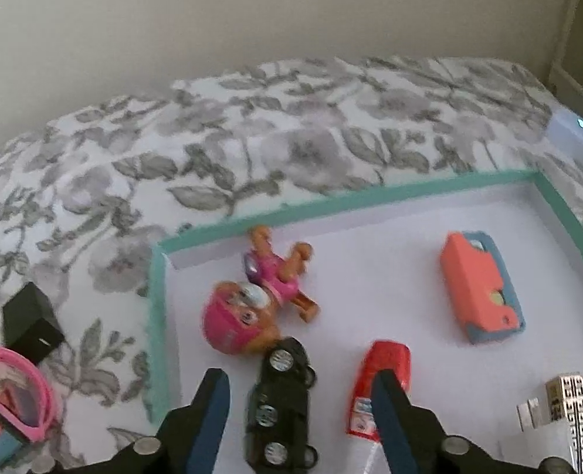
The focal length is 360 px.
Input: Of the black toy car at (279, 411) and the spot at pixel (227, 434), which lies nearer to the camera? Answer in JSON.
Output: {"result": "black toy car at (279, 411)"}
Input: depth of the orange-and-blue case at (481, 288)
Report lengths in centimeters. Answer in JSON.
Output: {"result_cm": 18.6}
Input: Check if the spot at pixel (41, 37) is closer to camera than the spot at pixel (363, 213). Answer in JSON.
Output: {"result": false}
